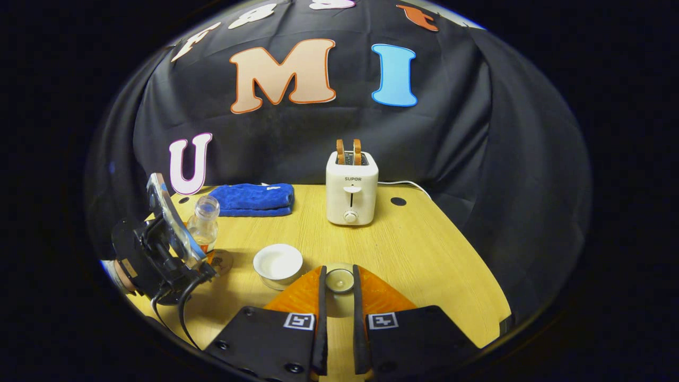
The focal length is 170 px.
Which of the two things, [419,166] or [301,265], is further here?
[419,166]

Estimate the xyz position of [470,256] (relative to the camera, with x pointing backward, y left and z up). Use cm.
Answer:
(-29.7, -31.3, -16.6)

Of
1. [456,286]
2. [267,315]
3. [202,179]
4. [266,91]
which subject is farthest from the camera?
[202,179]

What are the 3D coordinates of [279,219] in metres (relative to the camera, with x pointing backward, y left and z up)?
(-0.456, 0.173, -0.077)

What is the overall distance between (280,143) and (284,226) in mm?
357

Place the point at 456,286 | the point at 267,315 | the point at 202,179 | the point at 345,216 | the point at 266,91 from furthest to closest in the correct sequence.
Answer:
the point at 202,179
the point at 266,91
the point at 345,216
the point at 456,286
the point at 267,315

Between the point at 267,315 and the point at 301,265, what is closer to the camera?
the point at 267,315

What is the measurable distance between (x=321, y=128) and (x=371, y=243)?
1.488 feet

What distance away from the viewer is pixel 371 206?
0.405 metres

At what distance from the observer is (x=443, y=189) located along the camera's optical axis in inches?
25.42

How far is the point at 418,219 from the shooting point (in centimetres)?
45.8

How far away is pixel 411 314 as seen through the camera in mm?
64

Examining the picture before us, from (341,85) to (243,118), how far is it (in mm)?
383

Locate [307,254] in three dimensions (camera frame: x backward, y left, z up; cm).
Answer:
(-34.2, 7.0, -14.2)

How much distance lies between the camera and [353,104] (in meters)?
0.500

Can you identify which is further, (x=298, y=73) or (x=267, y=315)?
(x=298, y=73)

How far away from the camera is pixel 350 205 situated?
0.398 m

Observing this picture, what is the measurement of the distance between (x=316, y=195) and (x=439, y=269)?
1.514 ft

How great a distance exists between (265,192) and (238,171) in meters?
0.231

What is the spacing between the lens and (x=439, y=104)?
1.487 feet

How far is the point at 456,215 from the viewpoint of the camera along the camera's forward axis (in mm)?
660

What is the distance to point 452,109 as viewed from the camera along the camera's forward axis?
0.452m

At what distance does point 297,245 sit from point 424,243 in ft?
0.985
